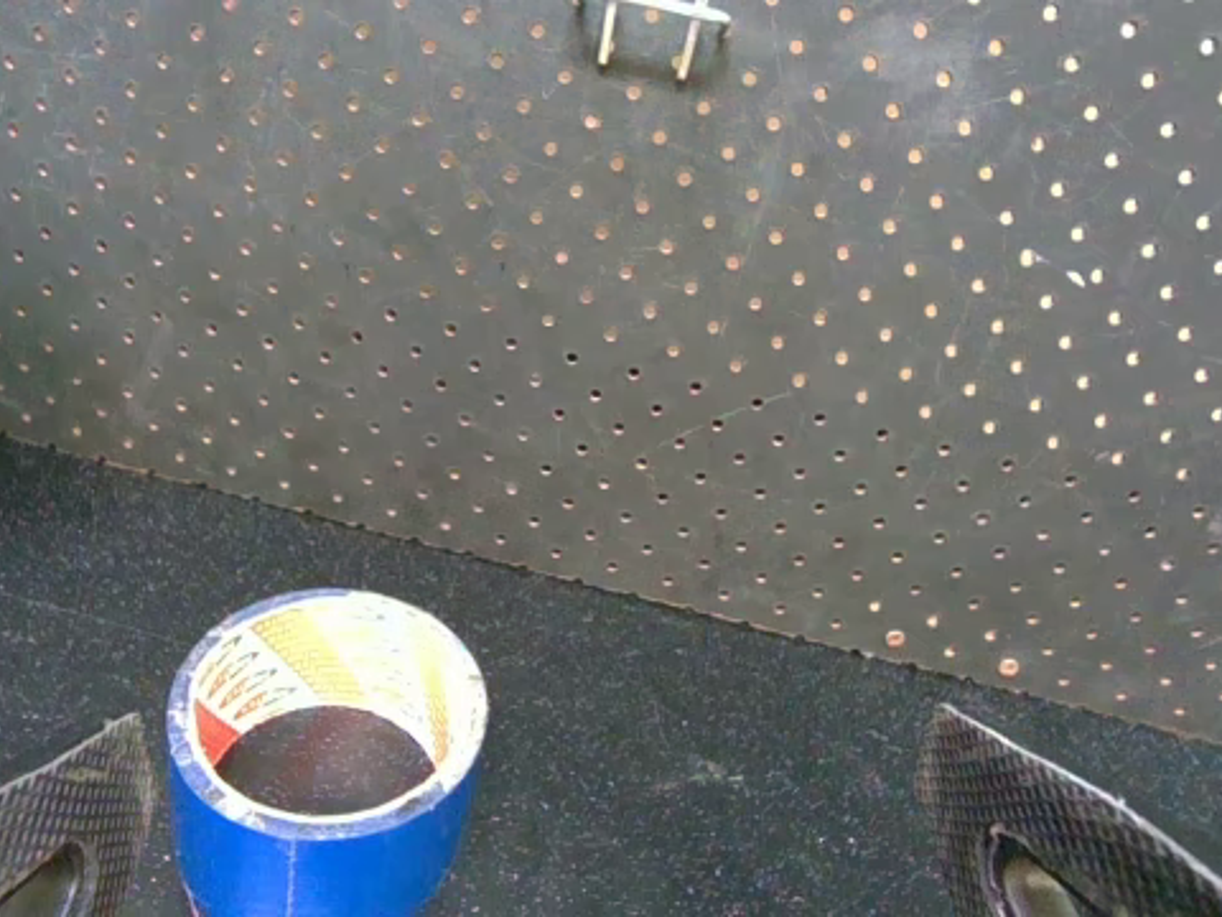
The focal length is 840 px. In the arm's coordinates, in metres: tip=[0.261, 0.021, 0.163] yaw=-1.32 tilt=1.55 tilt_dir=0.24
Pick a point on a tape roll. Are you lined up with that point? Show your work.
Tape roll: at (332, 739)
Going straight down, the gripper lands: below the picture
Offset right in the picture ≈ -0.043 m
Offset up in the picture ≈ 0.128 m
Picture right, in the arm's axes = (cos(yaw), sin(yaw)) = (cos(-1.32), sin(-1.32)) = (0.248, -0.969)
Picture up, in the arm's axes = (-sin(yaw), cos(yaw)) = (0.969, 0.248)
Move = offset right · picture right + offset up · picture up = -0.043 · (0.248, -0.969) + 0.128 · (0.969, 0.248) = (0.113, 0.073) m
New position = tip + move = (0.261, 0.021) + (0.113, 0.073) = (0.374, 0.094) m
Length of the move = √(0.113² + 0.073²) = 0.135 m
Lined up (within 0.02 m)? 0.135 ≥ 0.02, so no
